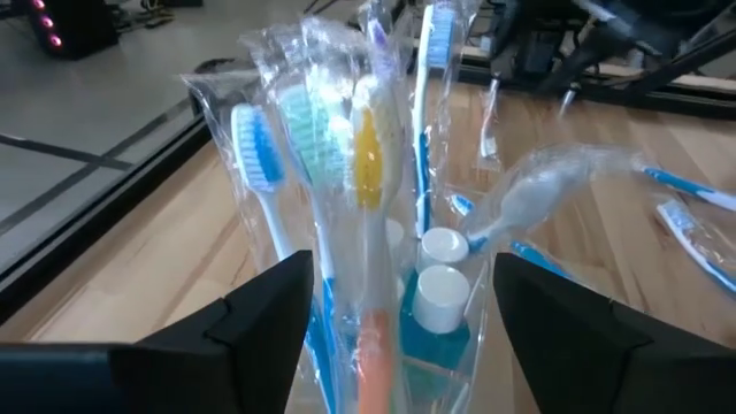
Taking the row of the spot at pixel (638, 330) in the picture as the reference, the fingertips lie above it.
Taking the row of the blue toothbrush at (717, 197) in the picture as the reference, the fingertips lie below it.
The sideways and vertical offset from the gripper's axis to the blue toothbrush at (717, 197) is 34 centimetres right and 6 centimetres down.
